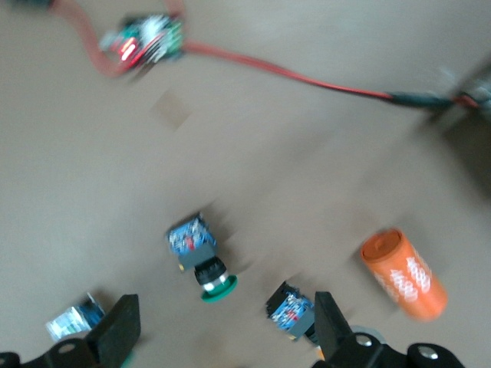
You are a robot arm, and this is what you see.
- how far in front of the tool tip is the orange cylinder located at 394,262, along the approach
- About 10.0 centimetres along the axis.
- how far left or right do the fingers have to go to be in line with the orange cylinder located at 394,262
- About 14.2 centimetres right, I think.
